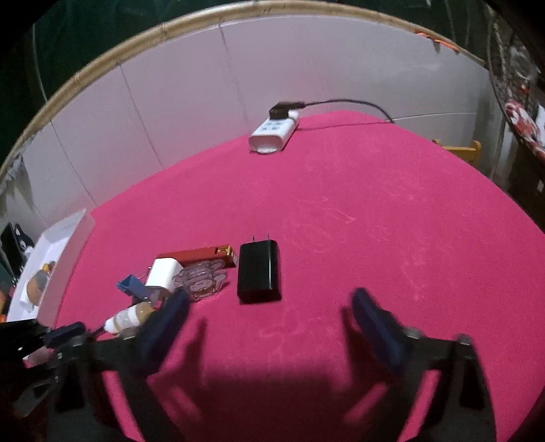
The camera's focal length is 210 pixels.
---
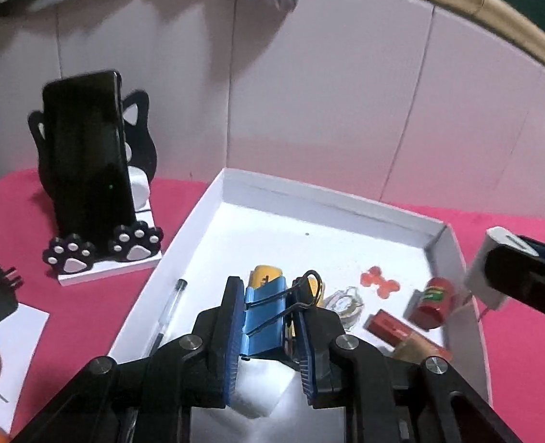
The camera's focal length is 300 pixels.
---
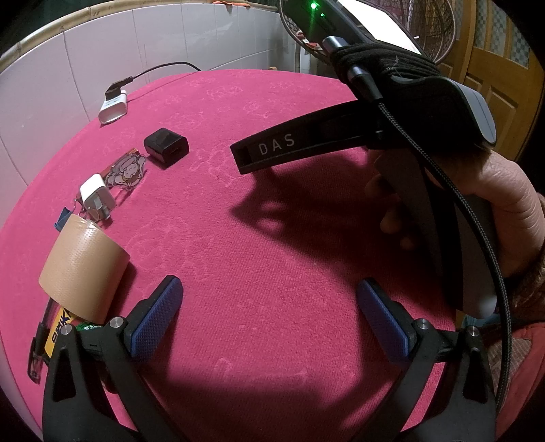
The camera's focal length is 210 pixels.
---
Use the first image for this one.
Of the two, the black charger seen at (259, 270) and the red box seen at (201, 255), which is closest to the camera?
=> the black charger
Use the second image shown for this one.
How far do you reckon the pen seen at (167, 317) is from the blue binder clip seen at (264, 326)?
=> about 0.132 meters
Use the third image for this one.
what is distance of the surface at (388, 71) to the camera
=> about 0.056 meters
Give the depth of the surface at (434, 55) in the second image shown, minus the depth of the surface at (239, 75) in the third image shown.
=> -0.095 meters
